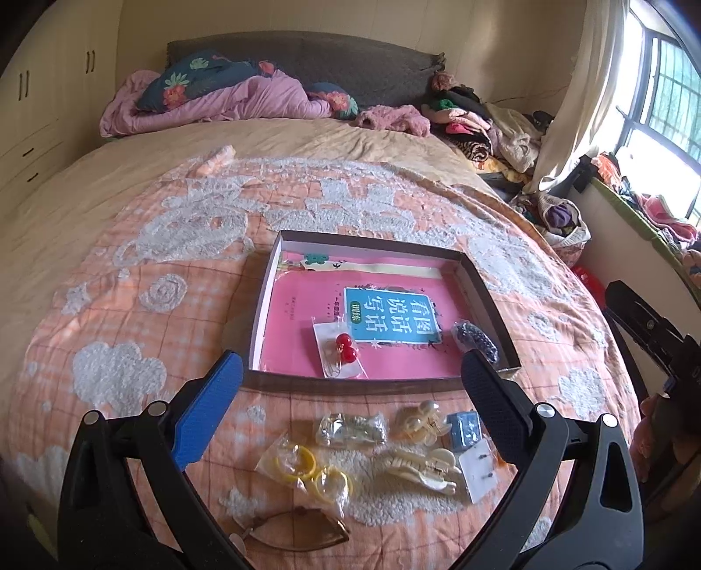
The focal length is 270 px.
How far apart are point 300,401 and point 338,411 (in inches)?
1.47

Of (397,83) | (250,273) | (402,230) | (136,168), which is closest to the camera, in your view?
(250,273)

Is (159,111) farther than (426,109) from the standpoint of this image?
No

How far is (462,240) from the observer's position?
0.528 metres

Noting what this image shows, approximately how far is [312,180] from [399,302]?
0.405 m

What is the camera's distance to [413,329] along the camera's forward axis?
32.7 centimetres

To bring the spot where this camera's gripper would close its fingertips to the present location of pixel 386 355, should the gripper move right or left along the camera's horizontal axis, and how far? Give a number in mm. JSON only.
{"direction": "right", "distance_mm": 42}

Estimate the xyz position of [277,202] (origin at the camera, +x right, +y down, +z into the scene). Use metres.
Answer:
(-0.143, -0.150, 0.505)

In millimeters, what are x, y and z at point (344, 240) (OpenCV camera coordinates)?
(-8, -58, 400)

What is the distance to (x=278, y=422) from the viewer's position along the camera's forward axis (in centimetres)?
22.0

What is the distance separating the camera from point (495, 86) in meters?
1.631

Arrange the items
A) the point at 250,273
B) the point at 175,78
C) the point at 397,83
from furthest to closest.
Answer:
the point at 397,83 > the point at 175,78 > the point at 250,273

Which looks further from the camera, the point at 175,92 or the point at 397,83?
the point at 397,83

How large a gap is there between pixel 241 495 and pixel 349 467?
10.2 cm

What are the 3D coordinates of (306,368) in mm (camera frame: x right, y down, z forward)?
(-45, 93, 267)

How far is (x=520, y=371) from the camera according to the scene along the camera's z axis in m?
0.295

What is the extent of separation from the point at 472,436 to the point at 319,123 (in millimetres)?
1360

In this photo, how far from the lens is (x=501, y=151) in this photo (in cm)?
140.0

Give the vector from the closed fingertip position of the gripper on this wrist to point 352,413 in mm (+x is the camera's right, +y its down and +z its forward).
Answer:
(3, 96, 109)

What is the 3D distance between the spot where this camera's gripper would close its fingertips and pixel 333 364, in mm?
148

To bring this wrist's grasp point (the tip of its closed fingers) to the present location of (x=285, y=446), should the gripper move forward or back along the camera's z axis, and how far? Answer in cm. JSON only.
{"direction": "forward", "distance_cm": 7.2}

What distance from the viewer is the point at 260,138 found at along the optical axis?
88.5 cm

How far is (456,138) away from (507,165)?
395 millimetres

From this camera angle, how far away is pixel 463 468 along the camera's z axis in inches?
7.55

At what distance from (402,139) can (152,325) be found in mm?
1264

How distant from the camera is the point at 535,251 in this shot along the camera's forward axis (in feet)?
1.797
